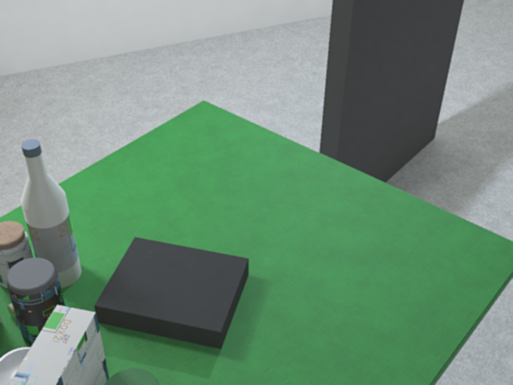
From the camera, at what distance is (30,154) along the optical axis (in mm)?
1105

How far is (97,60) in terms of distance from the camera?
3.386 m

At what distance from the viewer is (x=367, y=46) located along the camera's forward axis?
202.8 cm

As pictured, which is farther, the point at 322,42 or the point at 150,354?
the point at 322,42

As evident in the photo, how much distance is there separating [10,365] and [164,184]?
54.2 cm

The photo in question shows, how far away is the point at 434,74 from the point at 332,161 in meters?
1.143

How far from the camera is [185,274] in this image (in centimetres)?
123.6

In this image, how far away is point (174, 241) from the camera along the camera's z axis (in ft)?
4.503

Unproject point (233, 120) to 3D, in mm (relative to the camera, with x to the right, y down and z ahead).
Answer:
(-59, -184, 1732)

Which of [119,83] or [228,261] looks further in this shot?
[119,83]

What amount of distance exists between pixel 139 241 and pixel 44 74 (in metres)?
2.217

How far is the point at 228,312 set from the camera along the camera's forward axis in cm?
116.7

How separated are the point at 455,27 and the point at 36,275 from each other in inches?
77.38

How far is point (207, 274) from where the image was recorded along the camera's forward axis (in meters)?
1.237

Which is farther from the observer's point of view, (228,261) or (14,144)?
(14,144)

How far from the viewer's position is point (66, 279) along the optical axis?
1261mm

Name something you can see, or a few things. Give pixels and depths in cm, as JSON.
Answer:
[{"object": "box", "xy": [174, 292], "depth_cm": 120.2}]

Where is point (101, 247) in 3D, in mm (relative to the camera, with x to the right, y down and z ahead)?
(-312, 110, 1357)
